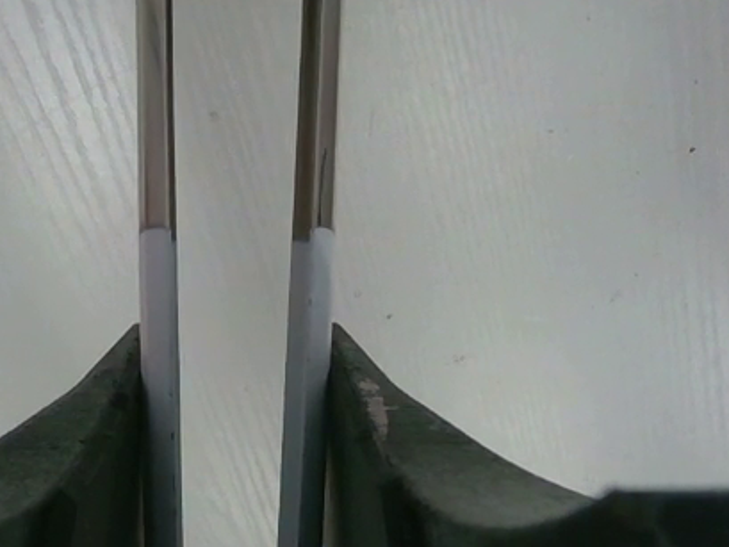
Query: If you stretched a string from pixel (x=590, y=22) straight to pixel (x=626, y=32), how long would it be in millimetres? Number only.
Result: 13
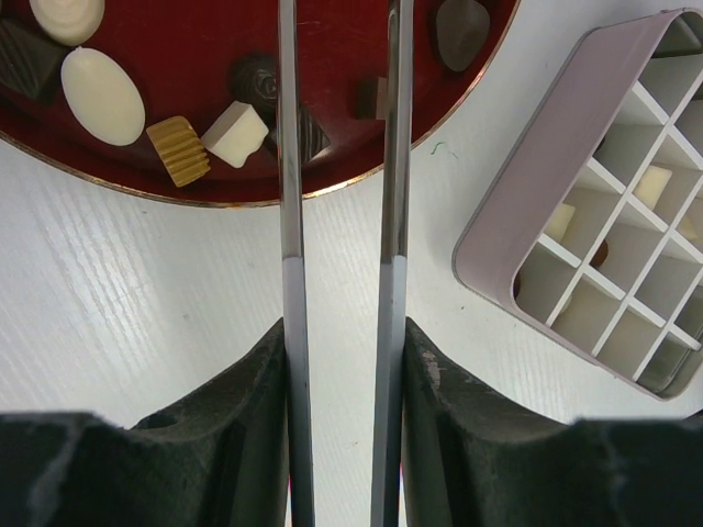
Query: If you stretched a string from pixel (x=186, y=89) straight to pixel (x=125, y=204), how long would it be in millimetres? Number only.
Result: 62
